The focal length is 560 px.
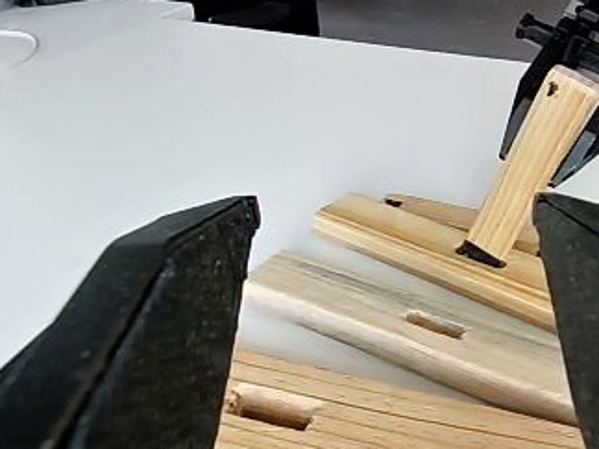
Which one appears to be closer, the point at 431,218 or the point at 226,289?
the point at 226,289

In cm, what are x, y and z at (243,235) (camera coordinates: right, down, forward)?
(-0.9, 0.2, 9.9)

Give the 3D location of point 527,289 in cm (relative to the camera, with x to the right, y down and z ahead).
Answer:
(12.3, 3.5, 29.4)

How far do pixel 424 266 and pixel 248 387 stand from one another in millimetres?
121

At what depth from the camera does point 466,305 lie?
300 millimetres

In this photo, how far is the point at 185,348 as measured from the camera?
2.96 inches

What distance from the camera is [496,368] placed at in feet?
0.849

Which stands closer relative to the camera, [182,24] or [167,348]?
[167,348]

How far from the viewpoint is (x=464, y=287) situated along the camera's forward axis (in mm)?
304

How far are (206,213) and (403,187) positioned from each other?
1.103 ft

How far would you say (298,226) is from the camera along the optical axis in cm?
39.1

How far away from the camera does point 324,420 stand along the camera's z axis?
0.242m

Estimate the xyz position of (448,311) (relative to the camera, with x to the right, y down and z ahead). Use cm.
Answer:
(7.8, 4.6, 29.1)

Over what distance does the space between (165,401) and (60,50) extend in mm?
751

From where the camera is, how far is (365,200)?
378mm

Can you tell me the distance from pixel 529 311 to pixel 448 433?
88 mm

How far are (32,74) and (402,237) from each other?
0.508 m

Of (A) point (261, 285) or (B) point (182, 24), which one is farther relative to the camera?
(B) point (182, 24)

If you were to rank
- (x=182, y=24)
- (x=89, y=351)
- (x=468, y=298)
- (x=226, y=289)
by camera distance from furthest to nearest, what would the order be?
(x=182, y=24)
(x=468, y=298)
(x=226, y=289)
(x=89, y=351)

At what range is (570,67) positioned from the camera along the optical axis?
0.912 feet

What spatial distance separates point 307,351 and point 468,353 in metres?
0.084

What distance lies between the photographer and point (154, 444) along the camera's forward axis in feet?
0.221

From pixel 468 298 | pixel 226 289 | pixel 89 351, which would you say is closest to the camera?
pixel 89 351
